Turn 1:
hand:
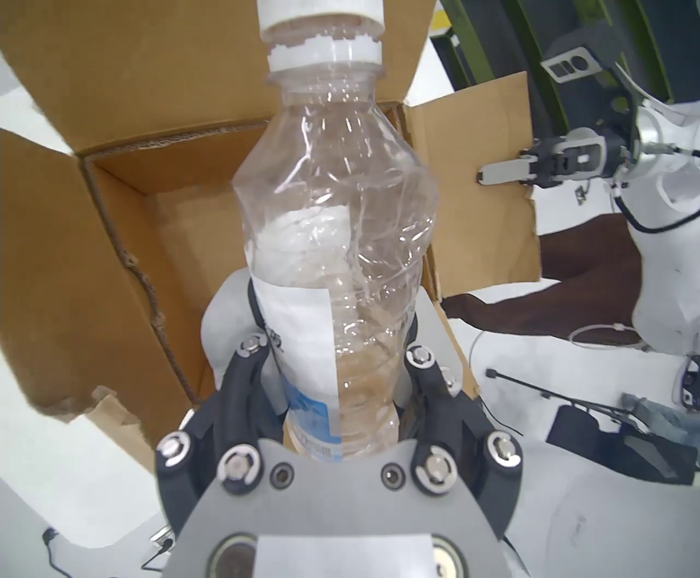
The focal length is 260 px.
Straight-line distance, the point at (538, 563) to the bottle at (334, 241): 50.8 centimetres.
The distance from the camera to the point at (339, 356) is 8.5 centimetres.
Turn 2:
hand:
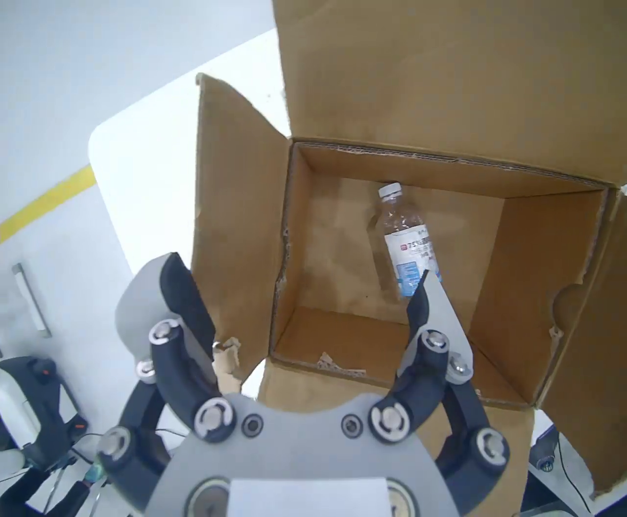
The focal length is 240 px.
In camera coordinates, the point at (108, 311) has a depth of 123.4 centimetres.
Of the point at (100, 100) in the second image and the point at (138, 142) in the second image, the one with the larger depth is the point at (100, 100) in the second image.
